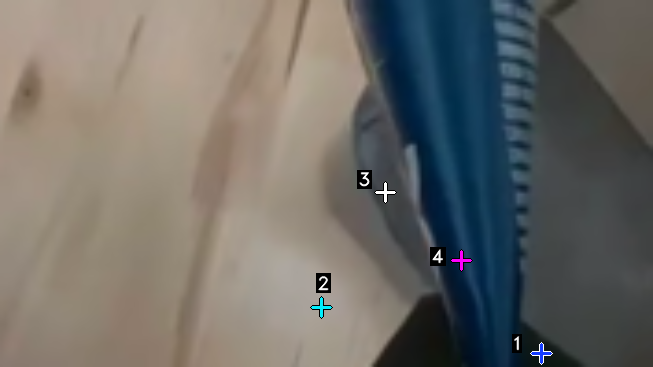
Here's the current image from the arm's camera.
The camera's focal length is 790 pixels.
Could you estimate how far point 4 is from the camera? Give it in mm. 78 millimetres
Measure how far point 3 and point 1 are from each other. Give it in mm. 213 millimetres
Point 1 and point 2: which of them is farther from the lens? Point 2
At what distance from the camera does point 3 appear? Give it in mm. 297 millimetres
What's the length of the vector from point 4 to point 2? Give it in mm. 213 millimetres
